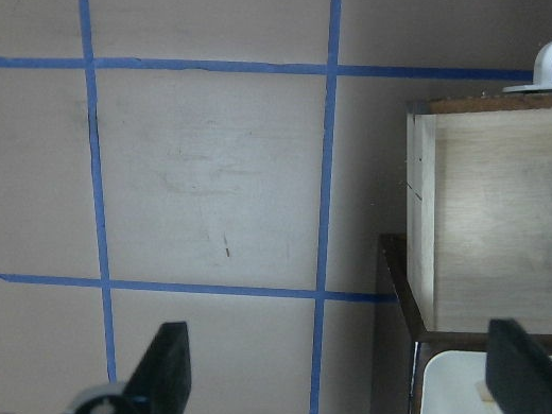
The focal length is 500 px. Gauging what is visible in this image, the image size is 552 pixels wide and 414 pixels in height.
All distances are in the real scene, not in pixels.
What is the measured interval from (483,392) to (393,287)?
0.358 ft

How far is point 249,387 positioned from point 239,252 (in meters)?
0.17

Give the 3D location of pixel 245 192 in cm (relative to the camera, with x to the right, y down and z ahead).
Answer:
(-3.1, -1.5, 51.3)

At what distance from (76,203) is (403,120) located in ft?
1.15

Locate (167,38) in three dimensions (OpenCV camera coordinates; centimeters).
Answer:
(-10.4, -16.1, 48.1)

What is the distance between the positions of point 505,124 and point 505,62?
13.4 cm

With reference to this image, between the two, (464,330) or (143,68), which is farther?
(143,68)

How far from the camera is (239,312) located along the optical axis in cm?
55.1

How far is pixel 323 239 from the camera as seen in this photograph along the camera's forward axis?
51.8 cm

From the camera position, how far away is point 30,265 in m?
0.56

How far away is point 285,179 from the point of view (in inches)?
19.90

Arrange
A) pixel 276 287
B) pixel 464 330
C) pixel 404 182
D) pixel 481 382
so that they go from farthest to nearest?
1. pixel 276 287
2. pixel 404 182
3. pixel 464 330
4. pixel 481 382

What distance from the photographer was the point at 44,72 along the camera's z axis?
1.650 ft

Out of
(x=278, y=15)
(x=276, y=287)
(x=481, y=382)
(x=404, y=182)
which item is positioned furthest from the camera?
(x=276, y=287)

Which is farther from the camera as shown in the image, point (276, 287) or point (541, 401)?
point (276, 287)

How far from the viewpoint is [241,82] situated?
0.48m

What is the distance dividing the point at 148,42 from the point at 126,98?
58 millimetres

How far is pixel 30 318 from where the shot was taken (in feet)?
1.91

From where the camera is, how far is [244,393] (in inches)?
22.73

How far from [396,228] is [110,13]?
350mm

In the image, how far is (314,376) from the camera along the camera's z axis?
0.56 m

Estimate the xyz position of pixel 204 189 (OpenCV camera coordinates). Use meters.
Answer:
(-0.074, -0.018, 0.518)

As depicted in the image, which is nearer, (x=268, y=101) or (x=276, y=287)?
(x=268, y=101)
